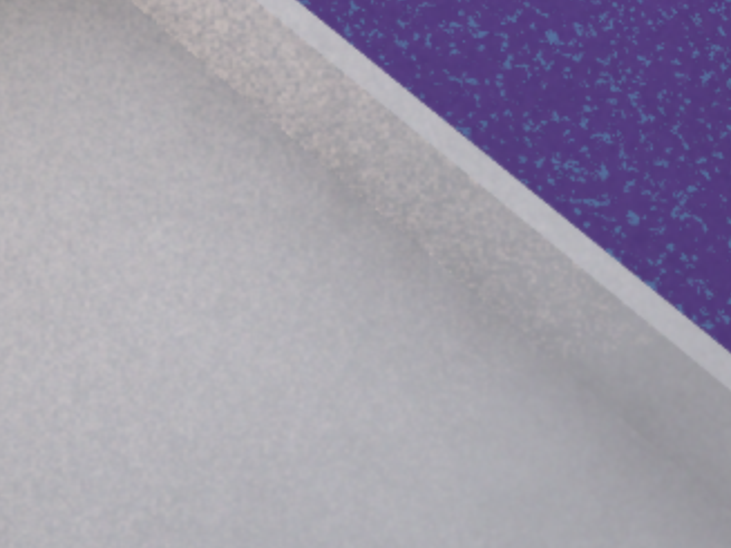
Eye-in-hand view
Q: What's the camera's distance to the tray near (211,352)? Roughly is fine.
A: 183 millimetres
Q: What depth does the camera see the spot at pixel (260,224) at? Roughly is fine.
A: 196 millimetres
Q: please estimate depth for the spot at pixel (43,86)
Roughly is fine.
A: 199 millimetres
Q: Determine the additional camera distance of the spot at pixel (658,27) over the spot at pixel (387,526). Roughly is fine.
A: 69 millimetres
